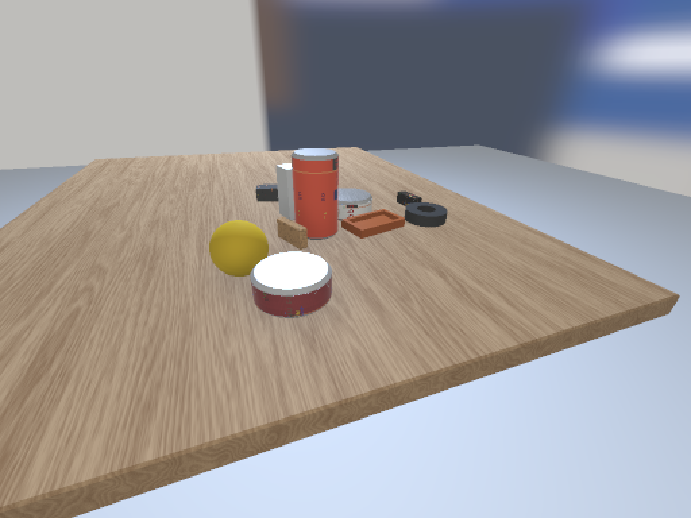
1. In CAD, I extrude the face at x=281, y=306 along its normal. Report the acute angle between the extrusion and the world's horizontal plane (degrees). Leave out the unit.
0
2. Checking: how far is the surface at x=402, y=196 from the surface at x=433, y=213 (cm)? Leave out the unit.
10
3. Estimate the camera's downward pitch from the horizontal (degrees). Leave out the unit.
29
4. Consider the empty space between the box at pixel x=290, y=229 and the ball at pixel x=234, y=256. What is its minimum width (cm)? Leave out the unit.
5
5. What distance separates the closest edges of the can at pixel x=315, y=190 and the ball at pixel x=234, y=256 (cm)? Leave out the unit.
8
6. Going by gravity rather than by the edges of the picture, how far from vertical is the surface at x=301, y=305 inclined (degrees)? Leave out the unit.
0
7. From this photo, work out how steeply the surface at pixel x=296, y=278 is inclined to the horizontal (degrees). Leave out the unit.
0
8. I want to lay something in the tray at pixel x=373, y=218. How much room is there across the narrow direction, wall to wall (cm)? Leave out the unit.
4
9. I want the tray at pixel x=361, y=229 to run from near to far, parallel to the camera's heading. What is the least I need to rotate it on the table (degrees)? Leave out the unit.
54
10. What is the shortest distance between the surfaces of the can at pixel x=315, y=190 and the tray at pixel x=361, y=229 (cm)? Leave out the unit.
1
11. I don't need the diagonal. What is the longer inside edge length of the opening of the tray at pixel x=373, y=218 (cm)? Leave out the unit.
8
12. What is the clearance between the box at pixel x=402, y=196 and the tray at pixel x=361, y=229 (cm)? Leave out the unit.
7
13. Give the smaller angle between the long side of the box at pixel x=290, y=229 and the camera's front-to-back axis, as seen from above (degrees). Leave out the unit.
43
